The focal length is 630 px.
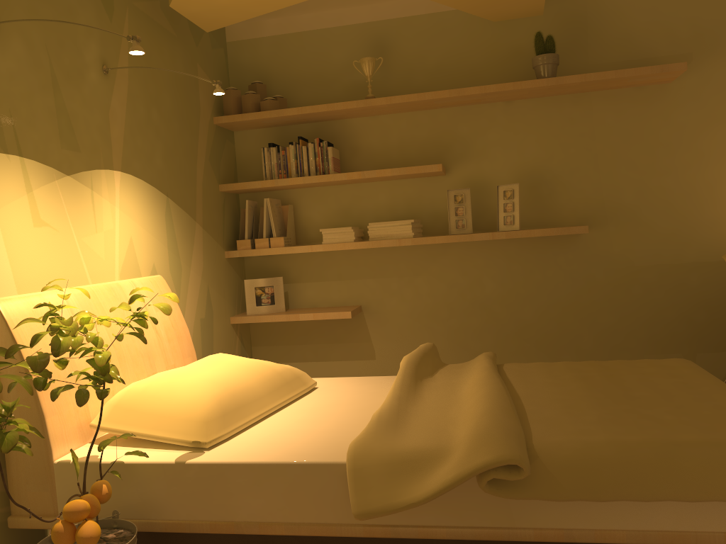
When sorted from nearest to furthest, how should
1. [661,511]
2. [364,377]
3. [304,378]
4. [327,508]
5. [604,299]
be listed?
[661,511] < [327,508] < [304,378] < [364,377] < [604,299]

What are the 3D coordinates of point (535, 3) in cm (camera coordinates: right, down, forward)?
(90, -140, 328)

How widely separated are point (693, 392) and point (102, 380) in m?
1.82

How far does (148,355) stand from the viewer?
8.38 ft

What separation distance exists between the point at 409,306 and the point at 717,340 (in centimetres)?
176

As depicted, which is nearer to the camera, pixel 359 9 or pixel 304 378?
pixel 304 378

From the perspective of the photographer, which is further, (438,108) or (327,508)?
(438,108)

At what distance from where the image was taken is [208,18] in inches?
124

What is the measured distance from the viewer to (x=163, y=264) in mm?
3066

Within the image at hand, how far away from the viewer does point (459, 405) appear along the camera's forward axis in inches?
80.8

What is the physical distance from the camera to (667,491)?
1531mm

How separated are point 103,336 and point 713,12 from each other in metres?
3.51

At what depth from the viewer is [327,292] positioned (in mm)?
3984

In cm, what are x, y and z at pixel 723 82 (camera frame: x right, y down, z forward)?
(198, -104, 346)

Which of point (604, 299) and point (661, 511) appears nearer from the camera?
point (661, 511)

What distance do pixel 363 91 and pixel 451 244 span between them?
1.08 meters

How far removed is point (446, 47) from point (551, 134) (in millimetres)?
808

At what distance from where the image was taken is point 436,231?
12.5ft

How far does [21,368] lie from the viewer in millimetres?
1934

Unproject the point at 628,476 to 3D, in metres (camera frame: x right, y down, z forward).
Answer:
(0.66, 0.51, 1.55)

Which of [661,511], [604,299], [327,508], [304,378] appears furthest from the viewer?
[604,299]

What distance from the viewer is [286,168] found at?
3762 mm

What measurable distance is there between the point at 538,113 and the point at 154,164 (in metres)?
2.16
